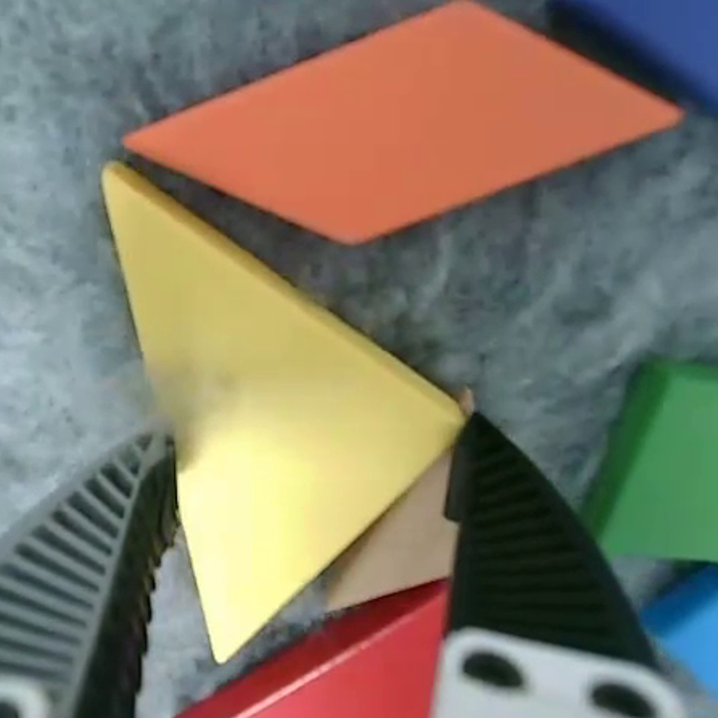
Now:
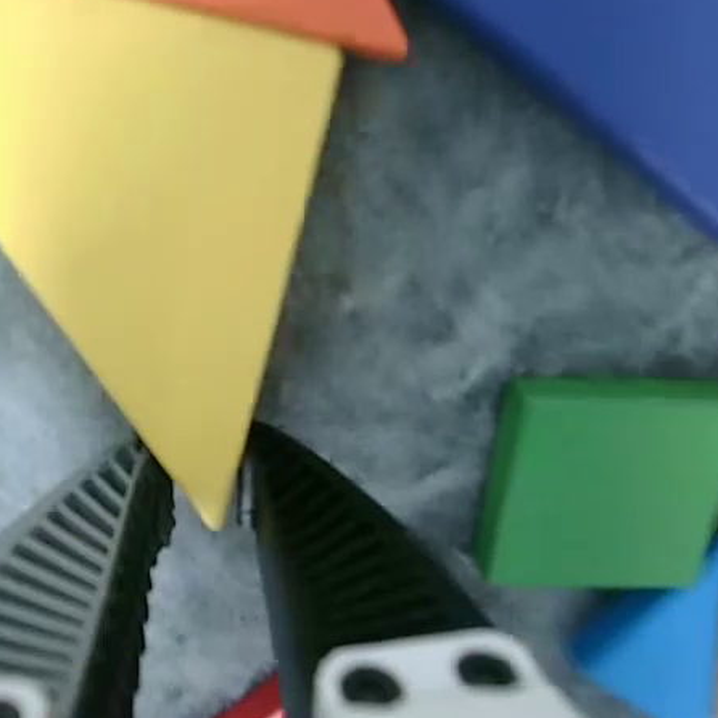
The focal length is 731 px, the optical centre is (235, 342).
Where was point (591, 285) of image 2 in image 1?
out of view
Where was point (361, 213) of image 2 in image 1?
[548, 191]
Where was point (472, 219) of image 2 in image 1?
[648, 207]
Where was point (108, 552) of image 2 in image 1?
on the gripper
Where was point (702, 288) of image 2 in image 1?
out of view
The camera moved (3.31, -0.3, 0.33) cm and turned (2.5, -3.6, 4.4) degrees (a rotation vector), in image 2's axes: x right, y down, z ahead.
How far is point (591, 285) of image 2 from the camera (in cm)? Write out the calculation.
Match in image 1: out of view, so can't triangulate
Depth by eye ≈ 10.8 cm
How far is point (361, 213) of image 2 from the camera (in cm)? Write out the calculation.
Match in image 1: (548, 191)
Lens distortion: small
Corrected for the turn = (548, 191) rotated by (-2.5, 3.6, -4.4) degrees = (589, 194)
Parallax in x = 589 - 361 = 228 px
Pixels from centre = 589 - 235 = 354 px
Depth = (focal length × move right - pixels from centre × move ahead) / parallax = (731 × 3.31 - 354 × 0.33) / 228 = (2419.61 - 116.82) / 228 = 2302.79 / 228 = 10.1 cm
